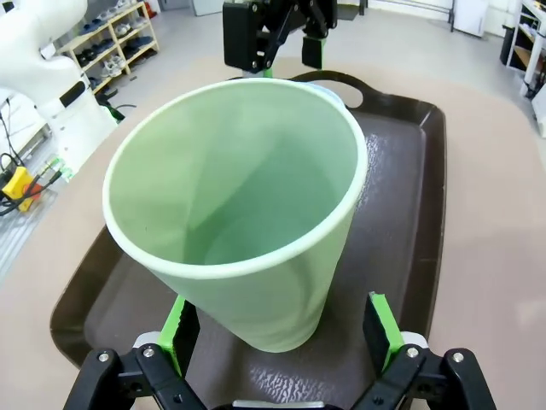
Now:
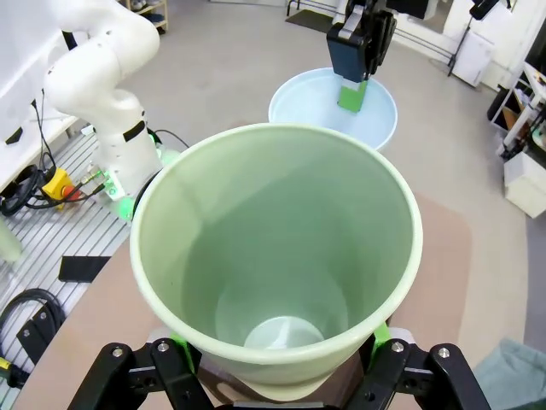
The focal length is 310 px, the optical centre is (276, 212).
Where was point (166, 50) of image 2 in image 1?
[157, 68]
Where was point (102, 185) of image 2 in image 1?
[59, 172]
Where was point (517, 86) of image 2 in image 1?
[521, 21]
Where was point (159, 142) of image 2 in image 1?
[121, 118]
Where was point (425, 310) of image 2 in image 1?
[496, 220]
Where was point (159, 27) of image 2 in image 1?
[149, 48]
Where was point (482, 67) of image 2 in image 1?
[482, 14]
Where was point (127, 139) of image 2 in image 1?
[66, 104]
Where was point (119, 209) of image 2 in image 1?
hidden
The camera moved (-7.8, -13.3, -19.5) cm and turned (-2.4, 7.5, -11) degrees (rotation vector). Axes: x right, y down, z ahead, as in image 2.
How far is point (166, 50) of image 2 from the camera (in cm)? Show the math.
Same point in image 1: (157, 68)
Lens distortion: too large to triangulate
Estimated depth ~ 251.2 cm
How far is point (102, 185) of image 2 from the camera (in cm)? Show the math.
Same point in image 1: (59, 172)
Lens distortion: too large to triangulate
Estimated depth ~ 66.3 cm
